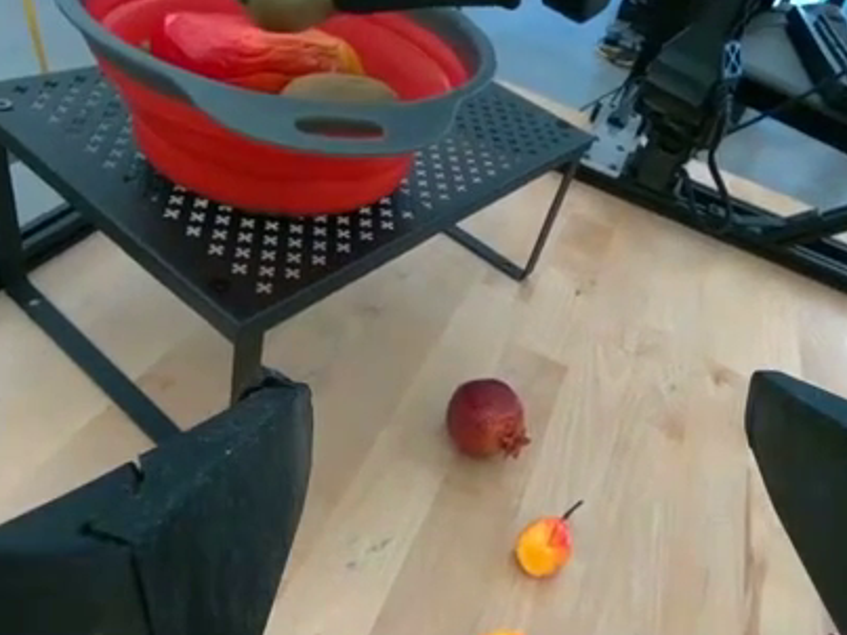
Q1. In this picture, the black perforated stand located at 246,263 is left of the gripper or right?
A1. left

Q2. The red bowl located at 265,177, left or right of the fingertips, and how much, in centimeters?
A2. 9.5 to the left

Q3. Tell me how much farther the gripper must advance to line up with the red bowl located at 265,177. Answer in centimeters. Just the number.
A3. 18.7

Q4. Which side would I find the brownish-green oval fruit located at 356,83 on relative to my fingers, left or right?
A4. left

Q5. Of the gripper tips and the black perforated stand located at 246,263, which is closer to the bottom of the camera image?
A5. The gripper tips

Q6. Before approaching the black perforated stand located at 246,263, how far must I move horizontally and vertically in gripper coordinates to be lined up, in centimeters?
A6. 10.6 to the left, 4.0 down

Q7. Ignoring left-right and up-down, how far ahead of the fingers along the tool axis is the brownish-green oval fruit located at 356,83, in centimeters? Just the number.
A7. 25.7

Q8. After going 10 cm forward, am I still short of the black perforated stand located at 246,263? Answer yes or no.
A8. Yes

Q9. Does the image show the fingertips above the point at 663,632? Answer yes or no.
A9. Yes

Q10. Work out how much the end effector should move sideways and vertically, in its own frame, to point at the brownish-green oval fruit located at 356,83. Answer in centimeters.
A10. 6.6 to the left, 3.1 up

